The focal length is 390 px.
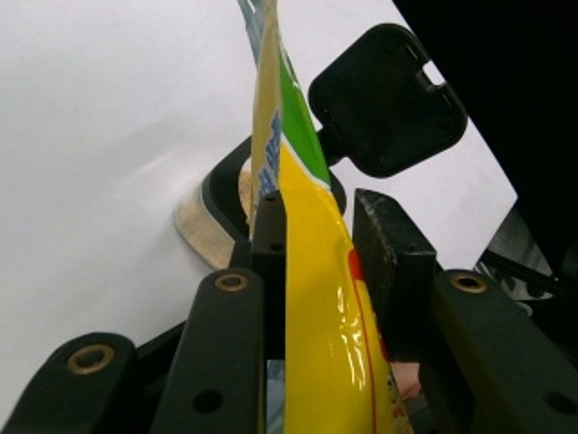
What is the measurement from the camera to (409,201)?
390mm

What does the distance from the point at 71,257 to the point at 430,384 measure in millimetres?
226

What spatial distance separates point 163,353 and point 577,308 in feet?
1.51

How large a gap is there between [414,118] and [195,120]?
165 mm

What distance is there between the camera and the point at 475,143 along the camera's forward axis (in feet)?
1.53

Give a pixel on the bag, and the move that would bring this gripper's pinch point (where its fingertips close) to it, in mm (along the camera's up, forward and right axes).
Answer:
[313,272], offset (-10, -26, -4)

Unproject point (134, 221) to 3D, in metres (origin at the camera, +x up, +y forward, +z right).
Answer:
(-0.003, 0.259, -0.102)

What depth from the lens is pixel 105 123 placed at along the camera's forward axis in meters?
0.26

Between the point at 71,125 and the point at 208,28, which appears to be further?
the point at 208,28

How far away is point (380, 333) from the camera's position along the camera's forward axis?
0.270 ft

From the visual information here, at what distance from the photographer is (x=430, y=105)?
199 millimetres

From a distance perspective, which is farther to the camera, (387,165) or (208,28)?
(208,28)

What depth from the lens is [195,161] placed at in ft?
0.95

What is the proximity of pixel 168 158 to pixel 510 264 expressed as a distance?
1.41 metres

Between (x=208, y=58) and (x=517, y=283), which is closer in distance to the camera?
(x=208, y=58)

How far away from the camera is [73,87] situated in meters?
0.26

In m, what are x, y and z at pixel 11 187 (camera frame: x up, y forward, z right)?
(0.018, 0.228, -0.164)

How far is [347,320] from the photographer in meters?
0.08
